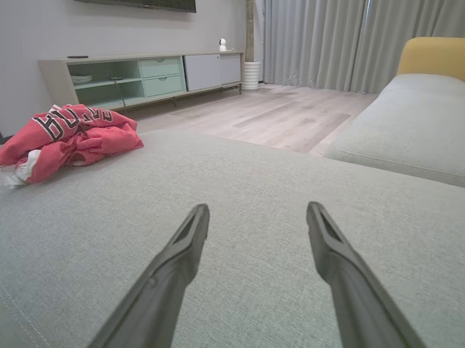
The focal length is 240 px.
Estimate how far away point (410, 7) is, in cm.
266.3
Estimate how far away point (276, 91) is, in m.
3.314
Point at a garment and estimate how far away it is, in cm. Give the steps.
Pixel: (68, 139)
Endpoints: (50, 109), (69, 165)
Size in pixels = √((69 - 50)² + (165 - 109)²) = 59 px
Actual size ≈ 9.7 cm
Depth = focal length · actual size / size in pixels = 240 · 9.7 / 59 = 39.5 cm
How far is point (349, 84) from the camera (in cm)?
334.8
